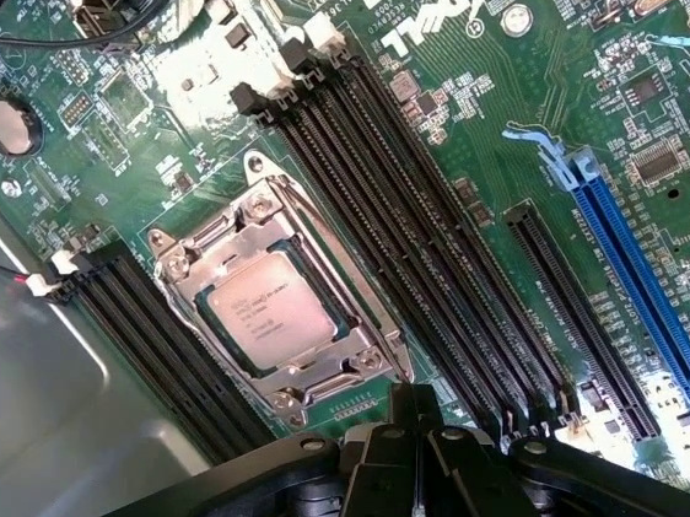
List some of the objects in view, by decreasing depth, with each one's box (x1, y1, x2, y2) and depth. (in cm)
1. black RAM slot: [58, 242, 275, 464]; 20.5 cm
2. silver CPU processor: [149, 152, 413, 427]; 17.9 cm
3. black PCIe slot: [277, 120, 511, 440]; 17.6 cm
4. black RAM slot: [280, 97, 517, 430]; 16.9 cm
5. black PCIe slot: [317, 87, 549, 421]; 15.6 cm
6. black PCIe slot: [341, 56, 576, 411]; 15.1 cm
7. black PCIe slot: [506, 204, 661, 441]; 15.0 cm
8. black RAM slot: [318, 84, 552, 424]; 14.9 cm

